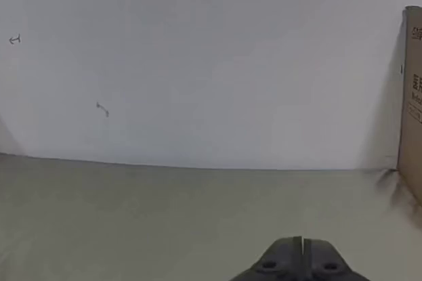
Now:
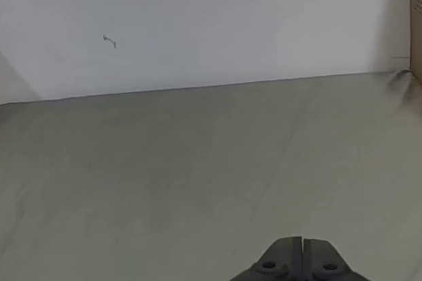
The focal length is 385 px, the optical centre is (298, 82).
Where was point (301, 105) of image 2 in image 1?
[291, 199]
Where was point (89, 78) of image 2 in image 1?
[77, 141]
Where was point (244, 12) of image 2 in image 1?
[241, 99]
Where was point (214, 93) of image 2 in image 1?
[203, 176]
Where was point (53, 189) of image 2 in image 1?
[38, 258]
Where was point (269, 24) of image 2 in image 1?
[264, 114]
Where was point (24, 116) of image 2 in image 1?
[7, 169]
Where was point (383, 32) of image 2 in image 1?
[374, 131]
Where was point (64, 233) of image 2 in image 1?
out of view
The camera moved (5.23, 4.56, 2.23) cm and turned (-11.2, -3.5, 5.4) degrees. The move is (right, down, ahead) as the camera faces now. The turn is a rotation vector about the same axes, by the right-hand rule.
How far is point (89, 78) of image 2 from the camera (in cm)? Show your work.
Match in image 1: (77, 141)
Lens distortion: too large to triangulate
Depth ≈ 116.5 cm
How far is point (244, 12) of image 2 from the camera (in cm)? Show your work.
Match in image 1: (241, 99)
Lens distortion: small
Without the rotation = (241, 99) rotated by (11.2, 3.5, -5.4) degrees = (263, 28)
Disparity in x = 263 - 244 = 19 px
Pixels from centre = 263 - 298 = -35 px
Depth = (focal length × move right - pixels from centre × move ahead) / disparity = (385 × 5.23 - (-35) × 2.23) / 19 = (2013.55 - (-78.05)) / 19 = 2091.6 / 19 = 110.1 cm
